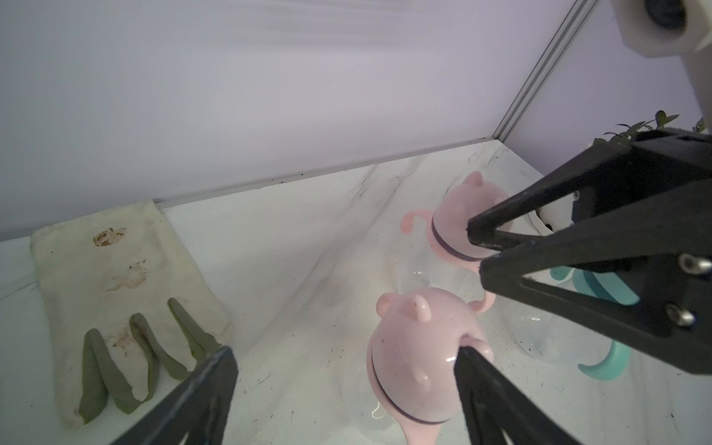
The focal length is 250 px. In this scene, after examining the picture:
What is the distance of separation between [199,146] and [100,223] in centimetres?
15.6

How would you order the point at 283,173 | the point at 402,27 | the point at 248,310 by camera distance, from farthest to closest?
the point at 283,173 > the point at 402,27 > the point at 248,310

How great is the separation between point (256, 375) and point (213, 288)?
115mm

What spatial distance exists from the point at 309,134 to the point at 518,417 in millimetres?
446

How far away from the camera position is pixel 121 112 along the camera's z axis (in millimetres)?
303

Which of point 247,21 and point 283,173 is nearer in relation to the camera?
point 247,21

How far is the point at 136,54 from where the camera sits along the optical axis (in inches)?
10.88

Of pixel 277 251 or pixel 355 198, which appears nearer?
pixel 277 251

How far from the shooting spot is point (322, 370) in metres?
0.280

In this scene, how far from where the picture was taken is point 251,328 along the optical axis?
0.294 meters

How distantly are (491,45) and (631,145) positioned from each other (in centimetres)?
51.9

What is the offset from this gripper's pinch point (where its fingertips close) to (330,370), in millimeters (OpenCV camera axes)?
(-22, 109, 186)

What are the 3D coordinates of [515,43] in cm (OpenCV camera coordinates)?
(36.0, -35.6, 54.2)

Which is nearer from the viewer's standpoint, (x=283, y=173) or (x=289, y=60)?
(x=289, y=60)

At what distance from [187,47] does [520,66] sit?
2.265 ft

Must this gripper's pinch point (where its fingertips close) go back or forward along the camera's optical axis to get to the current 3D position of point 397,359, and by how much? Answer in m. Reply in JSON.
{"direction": "forward", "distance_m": 0.049}

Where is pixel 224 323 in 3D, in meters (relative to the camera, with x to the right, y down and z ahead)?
(-0.139, 0.109, 0.278)

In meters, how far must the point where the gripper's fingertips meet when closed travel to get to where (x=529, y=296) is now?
0.087

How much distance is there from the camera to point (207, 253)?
1.125ft

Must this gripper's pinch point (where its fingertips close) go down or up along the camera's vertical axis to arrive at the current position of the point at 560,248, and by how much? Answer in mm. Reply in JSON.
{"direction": "up", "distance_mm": 39}

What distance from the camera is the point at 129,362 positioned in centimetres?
24.4

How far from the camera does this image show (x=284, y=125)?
0.416m

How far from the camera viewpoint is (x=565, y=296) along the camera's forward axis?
0.112 metres

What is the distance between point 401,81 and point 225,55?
0.299 metres

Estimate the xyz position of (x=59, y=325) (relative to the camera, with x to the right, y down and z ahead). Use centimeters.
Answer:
(-29.9, 10.3, 25.7)

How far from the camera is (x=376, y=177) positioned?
511 mm

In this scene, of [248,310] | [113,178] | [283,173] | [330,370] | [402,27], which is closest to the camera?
[330,370]
